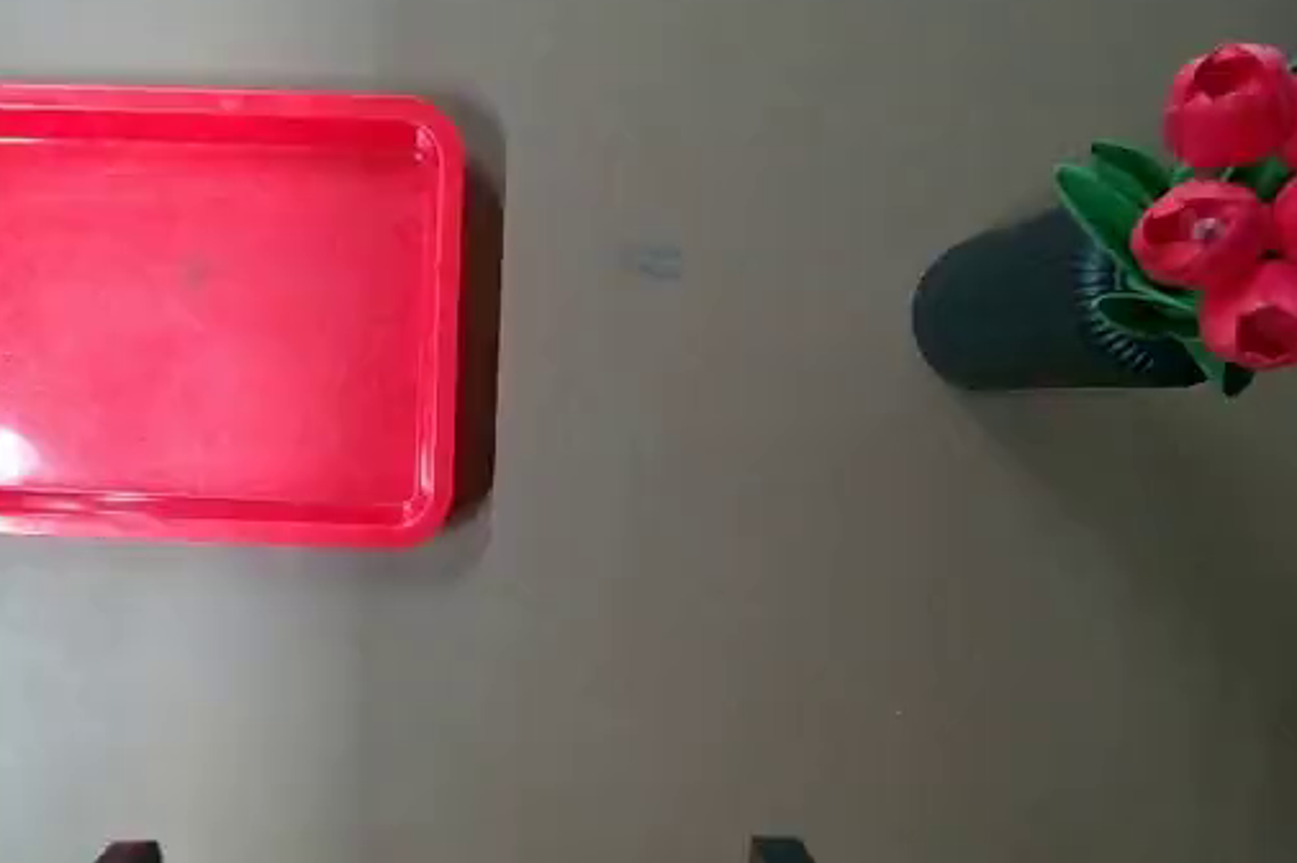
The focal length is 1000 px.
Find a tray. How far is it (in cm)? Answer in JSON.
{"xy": [183, 296], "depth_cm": 61.2}
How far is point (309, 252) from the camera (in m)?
0.608
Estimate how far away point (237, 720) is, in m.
0.639
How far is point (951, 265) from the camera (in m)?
0.570
